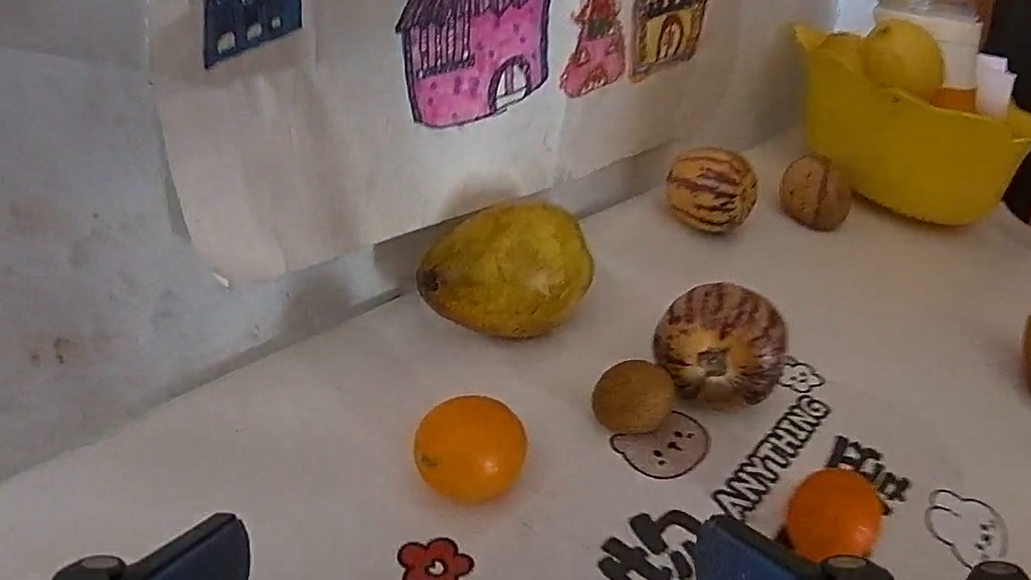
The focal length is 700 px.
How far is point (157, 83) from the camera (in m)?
0.190
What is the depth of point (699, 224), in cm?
37.4
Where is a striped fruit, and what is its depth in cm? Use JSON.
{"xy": [709, 183], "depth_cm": 35.6}
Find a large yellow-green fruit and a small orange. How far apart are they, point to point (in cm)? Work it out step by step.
Large yellow-green fruit: at (510, 273), depth ≈ 26.2 cm
Small orange: at (467, 444), depth ≈ 21.0 cm
Difference across the image ≈ 5.9 cm
Depth difference = 26.2 - 21.0 = 5.2 cm
Total distance = √(difference across the image² + depth difference²) = √(5.9² + 5.2²) = 7.9 cm
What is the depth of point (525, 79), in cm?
29.0
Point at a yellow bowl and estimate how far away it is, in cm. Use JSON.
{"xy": [914, 158], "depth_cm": 38.1}
